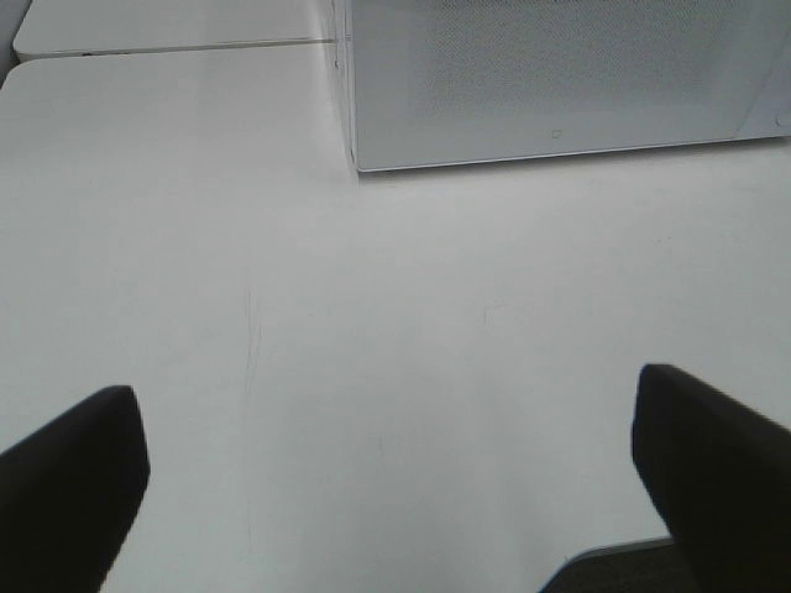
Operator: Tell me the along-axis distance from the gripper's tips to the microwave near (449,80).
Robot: 415 millimetres.
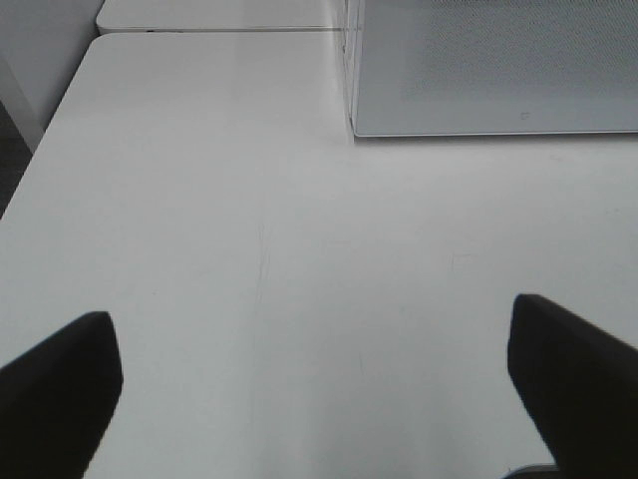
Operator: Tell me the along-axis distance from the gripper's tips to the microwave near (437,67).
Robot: 405 millimetres.
